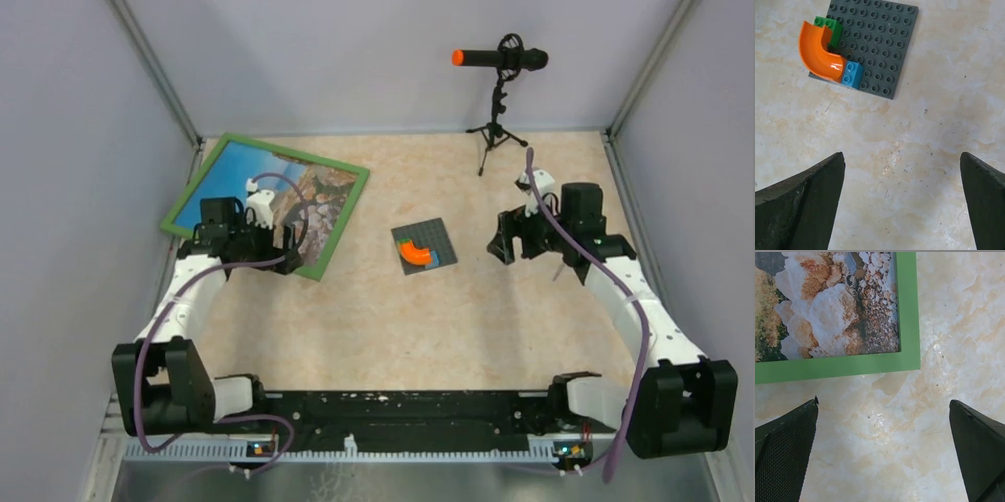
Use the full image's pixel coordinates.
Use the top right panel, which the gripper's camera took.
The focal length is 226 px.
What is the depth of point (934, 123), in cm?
29.3
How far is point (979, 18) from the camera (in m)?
0.289
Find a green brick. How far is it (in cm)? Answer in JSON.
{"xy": [830, 25], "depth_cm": 29.2}
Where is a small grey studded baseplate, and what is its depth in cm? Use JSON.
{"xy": [888, 42], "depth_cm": 30.4}
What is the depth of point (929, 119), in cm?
29.5
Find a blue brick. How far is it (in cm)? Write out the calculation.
Position in the image: (853, 74)
Endpoints: (849, 87), (856, 62)
Size in the image = √((856 − 849)² + (87 − 62)²) = 26 px
True size ≈ 3.3 cm
Distance = focal length × true size / size in the image = 226 × 3.3 / 26 = 28.7 cm
